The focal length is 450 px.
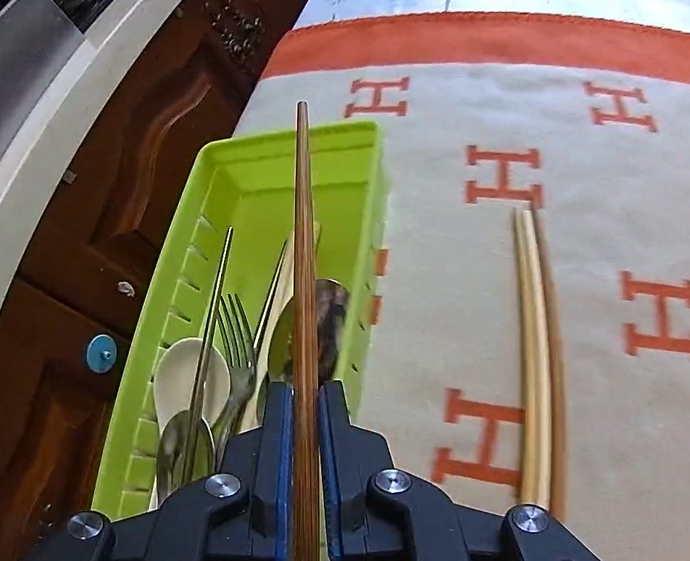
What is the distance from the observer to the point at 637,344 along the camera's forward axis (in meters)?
0.184

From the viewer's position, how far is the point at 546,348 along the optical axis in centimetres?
19.6

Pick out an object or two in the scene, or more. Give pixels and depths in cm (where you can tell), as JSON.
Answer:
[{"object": "fork", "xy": [237, 327], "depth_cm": 23.1}, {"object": "lime green tray", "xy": [252, 175], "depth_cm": 28.1}, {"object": "dark brown chopstick", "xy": [300, 241]}]

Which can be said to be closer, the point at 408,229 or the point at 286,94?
the point at 408,229

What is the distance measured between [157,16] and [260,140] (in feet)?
0.821

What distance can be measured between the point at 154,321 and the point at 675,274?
0.935ft

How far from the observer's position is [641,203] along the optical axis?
0.698 feet

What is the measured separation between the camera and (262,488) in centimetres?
7.8

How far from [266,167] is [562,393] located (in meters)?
0.215

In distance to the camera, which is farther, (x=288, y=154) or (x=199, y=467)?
(x=288, y=154)

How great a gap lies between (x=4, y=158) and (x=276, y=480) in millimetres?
361

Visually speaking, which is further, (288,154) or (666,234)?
(288,154)

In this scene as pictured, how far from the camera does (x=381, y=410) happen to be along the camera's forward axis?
20.9cm

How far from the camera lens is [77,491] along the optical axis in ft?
1.103

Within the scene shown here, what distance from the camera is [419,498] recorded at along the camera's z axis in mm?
74

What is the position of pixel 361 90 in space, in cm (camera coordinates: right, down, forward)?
(1.5, -14.3, 31.5)

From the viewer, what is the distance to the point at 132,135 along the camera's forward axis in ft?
1.270

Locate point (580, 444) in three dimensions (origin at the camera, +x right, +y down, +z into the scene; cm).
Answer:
(11.0, 7.3, 17.3)
